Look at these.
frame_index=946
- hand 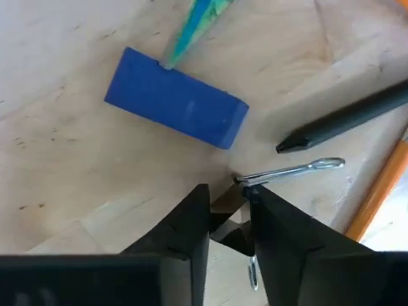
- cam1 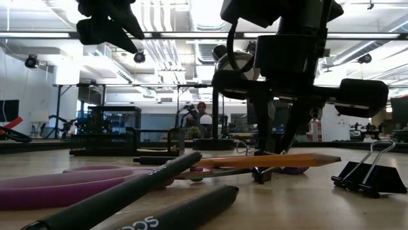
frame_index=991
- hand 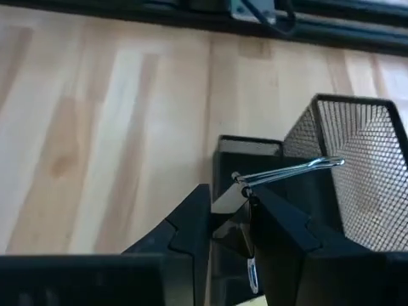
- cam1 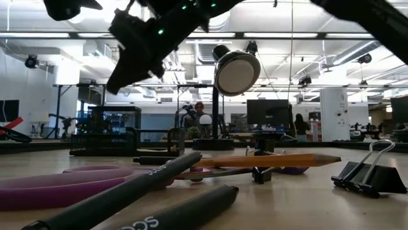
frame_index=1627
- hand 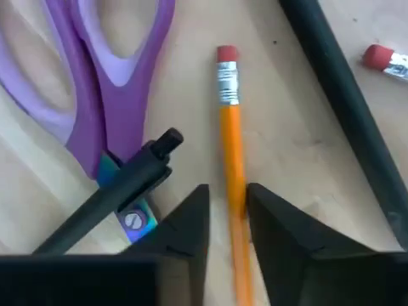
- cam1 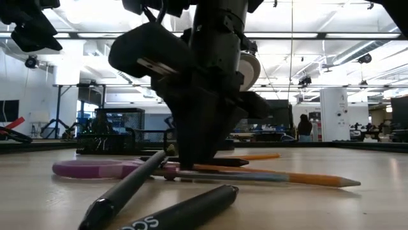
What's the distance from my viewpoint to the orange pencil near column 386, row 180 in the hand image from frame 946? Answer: 5.1 inches
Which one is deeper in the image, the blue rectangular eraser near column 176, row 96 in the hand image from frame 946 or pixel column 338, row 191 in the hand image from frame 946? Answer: pixel column 338, row 191 in the hand image from frame 946
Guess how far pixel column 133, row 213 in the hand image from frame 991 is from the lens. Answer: 8.9 inches
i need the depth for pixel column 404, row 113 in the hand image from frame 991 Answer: 12.0 inches
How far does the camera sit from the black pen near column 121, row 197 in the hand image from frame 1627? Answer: 4.0 inches
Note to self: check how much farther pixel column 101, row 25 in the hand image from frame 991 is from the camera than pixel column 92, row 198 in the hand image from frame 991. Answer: 3.2 inches
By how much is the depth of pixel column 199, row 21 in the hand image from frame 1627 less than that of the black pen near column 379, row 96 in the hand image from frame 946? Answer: 1.2 inches
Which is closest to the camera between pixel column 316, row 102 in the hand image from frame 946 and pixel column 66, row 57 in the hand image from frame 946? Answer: pixel column 66, row 57 in the hand image from frame 946
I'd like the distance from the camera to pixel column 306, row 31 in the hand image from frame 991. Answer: 12.6 inches
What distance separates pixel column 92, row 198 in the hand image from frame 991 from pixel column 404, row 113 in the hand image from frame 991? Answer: 13.2 inches
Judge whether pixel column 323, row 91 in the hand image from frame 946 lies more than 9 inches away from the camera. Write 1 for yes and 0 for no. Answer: 0
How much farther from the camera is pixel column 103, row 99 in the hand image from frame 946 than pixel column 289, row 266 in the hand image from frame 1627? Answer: 1.2 inches
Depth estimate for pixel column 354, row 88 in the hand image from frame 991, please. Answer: 12.2 inches
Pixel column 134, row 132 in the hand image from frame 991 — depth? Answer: 10.1 inches
